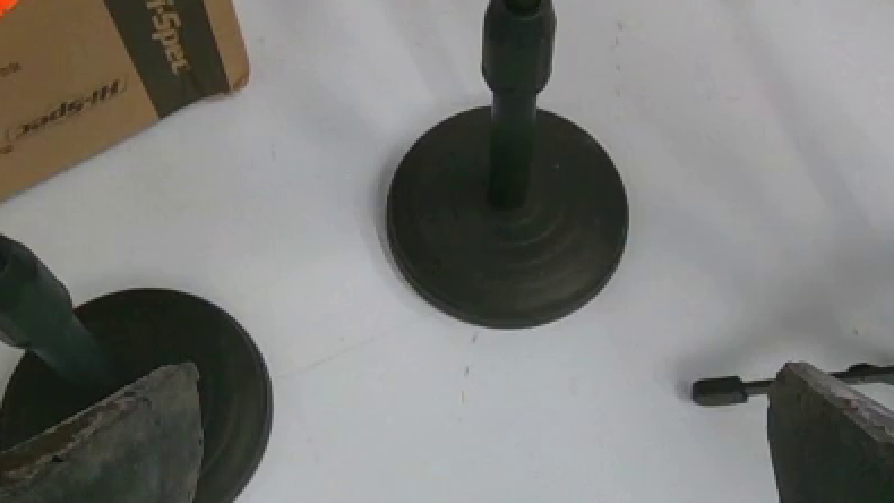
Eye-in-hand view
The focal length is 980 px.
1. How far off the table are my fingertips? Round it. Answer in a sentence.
The tips are 25 cm up.
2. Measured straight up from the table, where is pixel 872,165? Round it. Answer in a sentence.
It's 0 cm up.
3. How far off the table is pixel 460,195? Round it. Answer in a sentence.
It's 2 cm up.
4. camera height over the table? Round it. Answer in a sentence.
The camera is at 39 cm.
